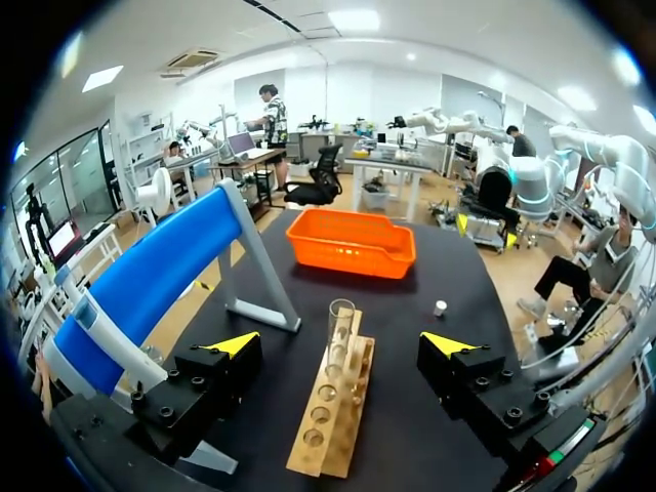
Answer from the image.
Question: what is distance of the surface at (x=460, y=128) to the camera
(a) 1913 millimetres
(b) 2992 millimetres
(c) 1223 millimetres
Answer: (c) 1223 millimetres

Question: Distance of the surface at (x=287, y=376) from the lens?
(a) 661 millimetres
(b) 1419 millimetres
(c) 308 millimetres
(d) 143 millimetres
Answer: (c) 308 millimetres

Question: Report the depth value at the surface at (x=352, y=434).
(a) 226 millimetres
(b) 123 millimetres
(c) 415 millimetres
Answer: (a) 226 millimetres

Question: Say the depth of the surface at (x=241, y=353).
(a) 130 millimetres
(b) 81 millimetres
(c) 50 millimetres
Answer: (b) 81 millimetres

Question: Depth reading at the surface at (x=282, y=342)?
(a) 360 millimetres
(b) 210 millimetres
Answer: (a) 360 millimetres

Question: does the surface at (x=254, y=210) sit closer to the lens than the surface at (x=434, y=82) does
(a) No
(b) Yes
Answer: (b) Yes

Question: Not the pixel distance, the real one: how far is the surface at (x=287, y=376) from the surface at (x=254, y=210)?
(a) 2455 millimetres
(b) 3831 millimetres
Answer: (a) 2455 millimetres

